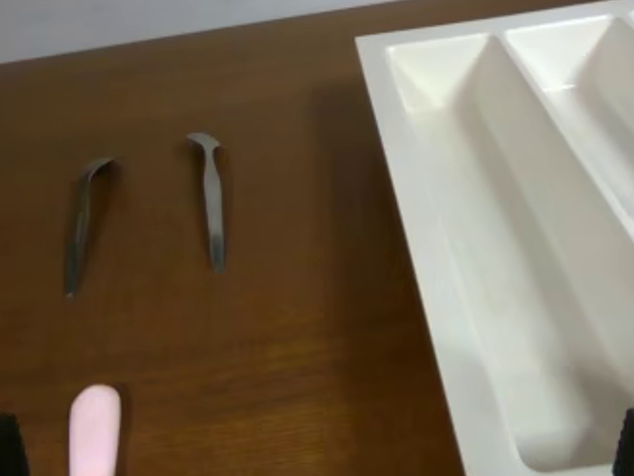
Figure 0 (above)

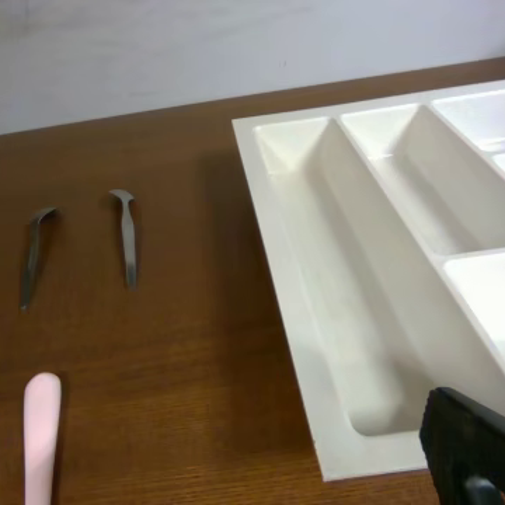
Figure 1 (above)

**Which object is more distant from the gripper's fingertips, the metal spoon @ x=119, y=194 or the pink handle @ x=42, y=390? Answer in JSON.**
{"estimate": "metal spoon"}

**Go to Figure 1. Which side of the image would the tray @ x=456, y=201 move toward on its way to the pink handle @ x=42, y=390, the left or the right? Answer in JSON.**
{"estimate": "left"}

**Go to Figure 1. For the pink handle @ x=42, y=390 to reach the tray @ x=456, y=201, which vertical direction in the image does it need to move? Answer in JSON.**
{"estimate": "up"}

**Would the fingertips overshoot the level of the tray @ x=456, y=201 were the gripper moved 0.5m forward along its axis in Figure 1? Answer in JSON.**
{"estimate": true}

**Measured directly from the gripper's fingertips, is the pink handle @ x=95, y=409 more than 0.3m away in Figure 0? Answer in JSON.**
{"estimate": false}

